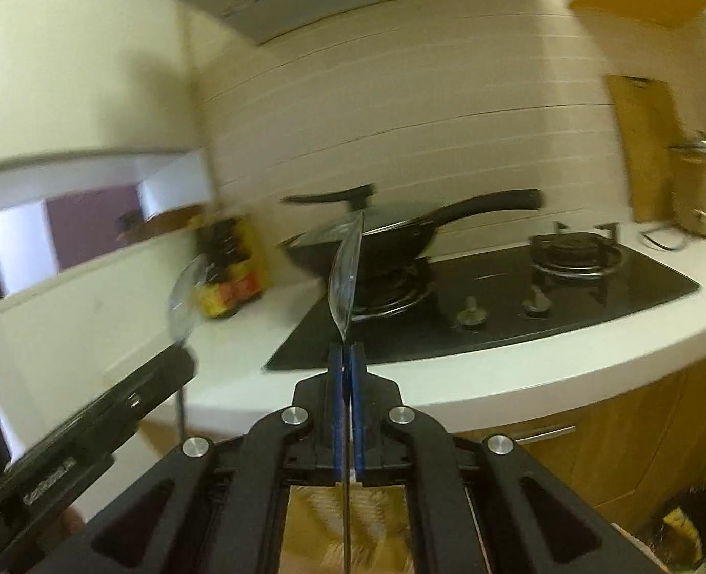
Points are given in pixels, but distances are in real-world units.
distance from the spot at pixel <467, 202> to the spot at pixel <393, 89>: 20.9 inches.
distance from the spot at pixel <127, 117> to the spot at pixel <584, 121>: 48.9 inches.
distance from the spot at pixel <471, 238> to the spot at pixel <204, 165>: 33.4 inches.
farther from viewpoint the spot at pixel <393, 89> vs the spot at pixel <467, 202>: The spot at pixel <393, 89>.
depth at the spot at pixel <204, 165>: 34.7 inches.
the spot at pixel <127, 117> z distance from camera: 22.3 inches.
the spot at pixel <584, 121> camera range: 24.5 inches.
the spot at pixel <241, 219> depth (from camera): 34.1 inches.
